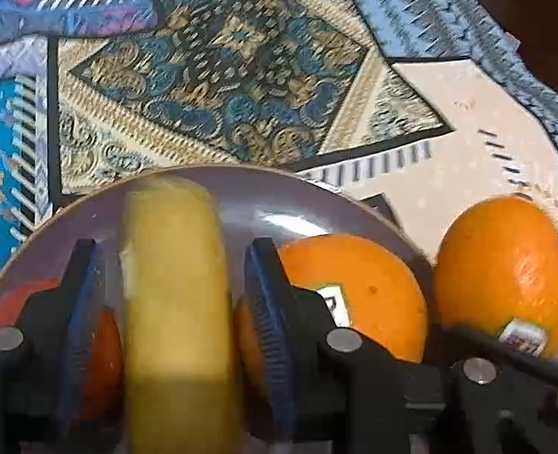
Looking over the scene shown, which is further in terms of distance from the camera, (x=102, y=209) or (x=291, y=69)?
(x=291, y=69)

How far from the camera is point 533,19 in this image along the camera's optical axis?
1656 mm

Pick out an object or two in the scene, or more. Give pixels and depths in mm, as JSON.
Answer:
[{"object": "dark plate", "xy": [297, 207], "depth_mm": 206}, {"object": "banana", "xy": [177, 327], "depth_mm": 145}]

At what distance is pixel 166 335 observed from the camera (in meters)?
0.14

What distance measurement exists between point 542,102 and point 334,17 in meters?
0.19

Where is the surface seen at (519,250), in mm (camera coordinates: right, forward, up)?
(75, 131, -11)

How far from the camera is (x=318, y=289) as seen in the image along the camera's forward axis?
13.8 cm

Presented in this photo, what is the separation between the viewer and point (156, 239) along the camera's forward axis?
15.8 cm

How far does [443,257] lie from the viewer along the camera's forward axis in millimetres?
147

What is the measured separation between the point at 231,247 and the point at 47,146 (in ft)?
0.35

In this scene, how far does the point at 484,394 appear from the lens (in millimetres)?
74

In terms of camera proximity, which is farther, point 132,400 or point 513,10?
point 513,10

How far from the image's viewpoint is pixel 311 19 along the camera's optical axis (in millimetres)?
308

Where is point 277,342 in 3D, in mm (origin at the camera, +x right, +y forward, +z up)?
(0, 92, -23)

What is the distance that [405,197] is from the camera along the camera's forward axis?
0.25 metres

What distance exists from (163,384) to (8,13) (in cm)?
26.1

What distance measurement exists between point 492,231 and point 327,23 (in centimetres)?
23.3
